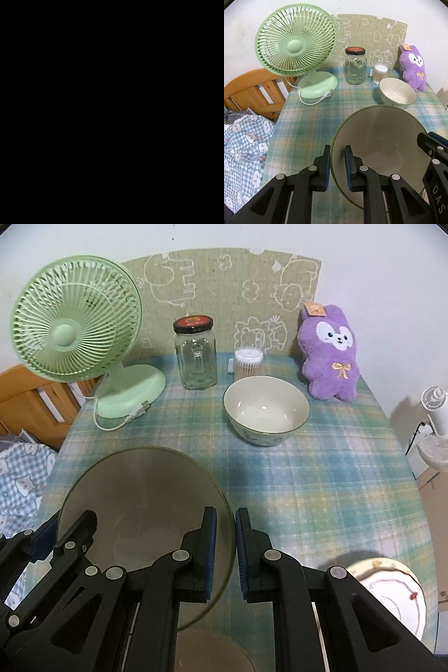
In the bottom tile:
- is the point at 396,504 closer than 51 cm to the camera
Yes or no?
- Yes
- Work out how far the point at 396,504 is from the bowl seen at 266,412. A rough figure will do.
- 28 cm
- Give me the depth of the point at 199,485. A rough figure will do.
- 14 cm
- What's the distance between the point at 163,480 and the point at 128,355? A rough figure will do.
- 47 cm
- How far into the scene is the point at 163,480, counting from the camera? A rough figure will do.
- 15 cm
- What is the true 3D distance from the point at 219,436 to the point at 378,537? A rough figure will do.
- 30 cm
